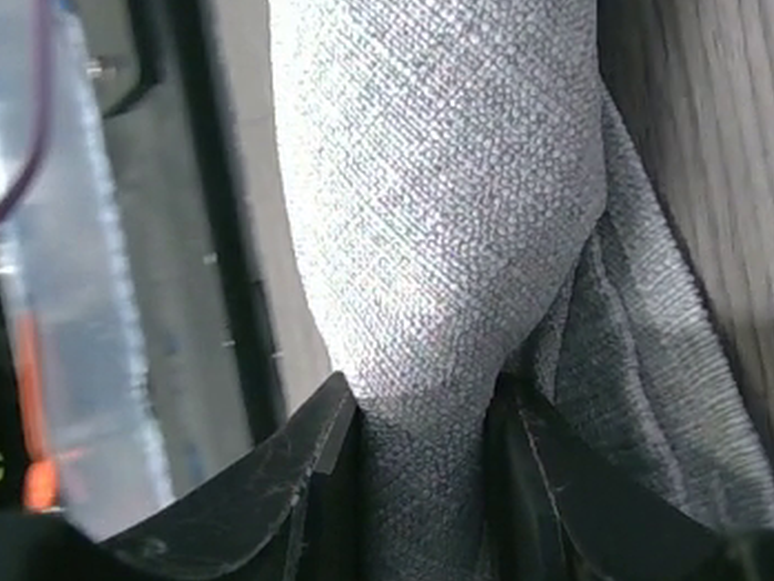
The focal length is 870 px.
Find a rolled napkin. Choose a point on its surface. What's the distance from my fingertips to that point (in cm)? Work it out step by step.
Where the fingertips would meet: pixel (437, 396), depth ≈ 14.9 cm
Rolled napkin: pixel (433, 94), depth ≈ 11.5 cm
Ahead = object depth - fingertip depth = 11.5 - 14.9 = -3.4 cm
Right of the fingertips ≈ 0.0 cm
Down from the fingertips ≈ -4.4 cm
Distance = sqrt(ahead^2 + right^2 + down^2) = sqrt((-3.4)^2 + 0.0^2 + (-4.4)^2) = 5.6 cm
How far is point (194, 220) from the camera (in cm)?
29.1
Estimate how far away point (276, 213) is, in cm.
23.2
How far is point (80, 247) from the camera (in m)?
0.441
